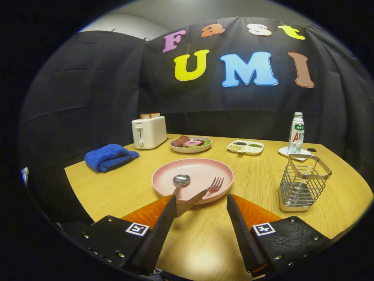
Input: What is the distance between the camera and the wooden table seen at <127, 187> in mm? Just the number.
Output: 306
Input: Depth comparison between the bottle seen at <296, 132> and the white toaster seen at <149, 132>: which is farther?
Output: white toaster
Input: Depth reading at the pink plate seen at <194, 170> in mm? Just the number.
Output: 383
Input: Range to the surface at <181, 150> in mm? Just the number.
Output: 551
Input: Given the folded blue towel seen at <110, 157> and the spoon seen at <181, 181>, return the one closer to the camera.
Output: spoon
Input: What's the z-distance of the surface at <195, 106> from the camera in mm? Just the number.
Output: 853
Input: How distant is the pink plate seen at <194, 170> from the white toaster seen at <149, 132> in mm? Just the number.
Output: 342
